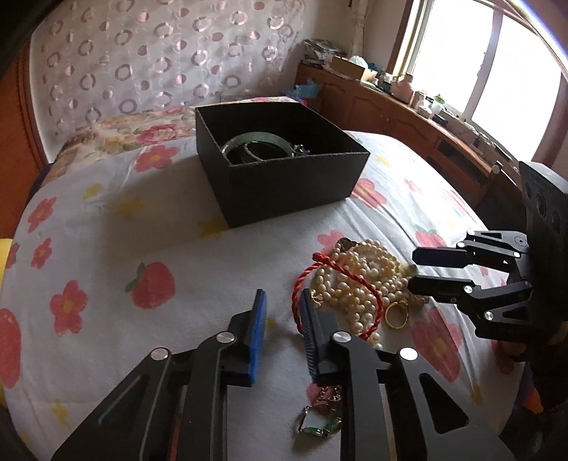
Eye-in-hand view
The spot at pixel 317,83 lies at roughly 1.545 m from the camera.
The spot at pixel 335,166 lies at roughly 0.165 m from the camera.
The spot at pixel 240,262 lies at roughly 0.149 m from the camera.
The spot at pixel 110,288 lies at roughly 0.114 m from the camera.
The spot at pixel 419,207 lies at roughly 0.239 m from the camera.
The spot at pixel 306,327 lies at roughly 0.088 m from the camera.
